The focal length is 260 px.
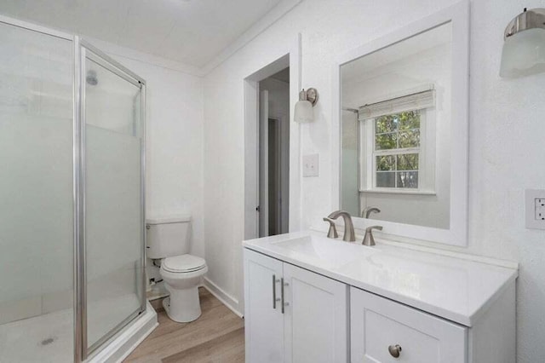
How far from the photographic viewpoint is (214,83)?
2.72 m

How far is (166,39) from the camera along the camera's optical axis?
2309 mm

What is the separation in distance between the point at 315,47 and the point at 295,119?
0.46 meters

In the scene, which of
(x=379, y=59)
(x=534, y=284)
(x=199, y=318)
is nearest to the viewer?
(x=534, y=284)

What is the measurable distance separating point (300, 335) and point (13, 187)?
2090 millimetres

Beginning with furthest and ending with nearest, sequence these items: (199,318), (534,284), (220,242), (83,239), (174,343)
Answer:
1. (220,242)
2. (199,318)
3. (174,343)
4. (83,239)
5. (534,284)

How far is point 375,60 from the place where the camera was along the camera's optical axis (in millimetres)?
1318

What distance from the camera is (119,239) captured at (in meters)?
1.95

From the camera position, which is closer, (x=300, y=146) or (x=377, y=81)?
(x=377, y=81)

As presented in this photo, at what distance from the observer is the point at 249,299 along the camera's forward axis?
52.1 inches

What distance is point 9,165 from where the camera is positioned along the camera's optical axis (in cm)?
177

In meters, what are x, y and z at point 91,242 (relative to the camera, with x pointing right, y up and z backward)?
(-1.15, -0.39, -1.68)

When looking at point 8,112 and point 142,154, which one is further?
point 142,154

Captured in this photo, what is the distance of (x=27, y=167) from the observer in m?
1.82

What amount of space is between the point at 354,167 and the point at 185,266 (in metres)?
1.57

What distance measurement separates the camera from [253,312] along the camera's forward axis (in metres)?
1.30

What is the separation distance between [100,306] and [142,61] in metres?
2.17

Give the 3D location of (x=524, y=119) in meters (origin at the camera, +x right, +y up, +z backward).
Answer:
(0.85, 0.21, -0.88)

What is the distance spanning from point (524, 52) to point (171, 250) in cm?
266

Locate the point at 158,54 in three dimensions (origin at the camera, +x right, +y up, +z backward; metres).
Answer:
(-1.12, 1.25, -2.58)

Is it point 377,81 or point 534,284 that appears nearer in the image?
point 534,284

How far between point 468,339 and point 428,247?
0.55 metres

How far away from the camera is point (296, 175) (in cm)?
174
